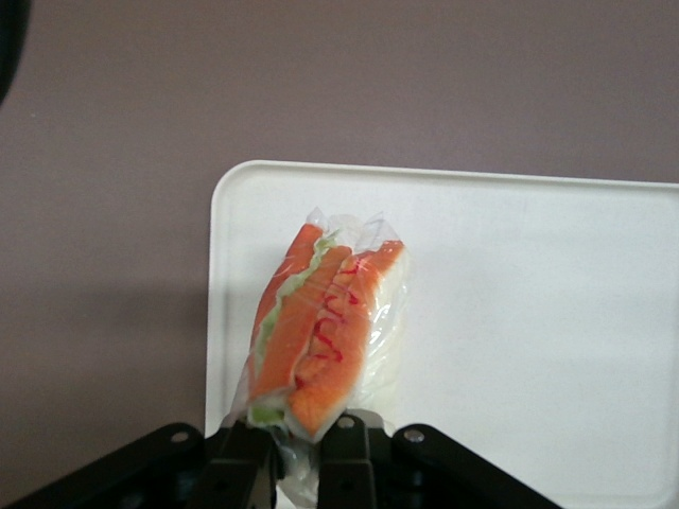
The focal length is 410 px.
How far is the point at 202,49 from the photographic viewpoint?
11.75 inches

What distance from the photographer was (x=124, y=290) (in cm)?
30.4

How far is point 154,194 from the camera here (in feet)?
0.989

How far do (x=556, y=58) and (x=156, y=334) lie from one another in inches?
14.40

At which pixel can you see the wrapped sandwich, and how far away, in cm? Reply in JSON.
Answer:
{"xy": [323, 334], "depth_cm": 13.9}

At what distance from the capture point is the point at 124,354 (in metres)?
0.306

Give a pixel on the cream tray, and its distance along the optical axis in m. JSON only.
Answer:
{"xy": [532, 297], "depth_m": 0.315}

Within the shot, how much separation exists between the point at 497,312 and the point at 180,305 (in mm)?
239

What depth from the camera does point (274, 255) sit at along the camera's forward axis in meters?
0.304

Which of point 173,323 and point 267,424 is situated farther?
point 173,323

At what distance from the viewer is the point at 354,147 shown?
0.306 meters

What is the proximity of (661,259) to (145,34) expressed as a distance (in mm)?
425

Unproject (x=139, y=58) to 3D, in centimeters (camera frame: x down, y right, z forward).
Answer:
(-14.6, -14.7, 29.7)

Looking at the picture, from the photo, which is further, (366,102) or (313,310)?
(366,102)

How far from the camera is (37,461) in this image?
306 mm

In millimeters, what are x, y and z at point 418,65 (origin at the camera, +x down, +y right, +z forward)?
(-145, 57, 305)

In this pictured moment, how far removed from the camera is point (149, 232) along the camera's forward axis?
30.2 centimetres

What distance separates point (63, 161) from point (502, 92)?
0.329m
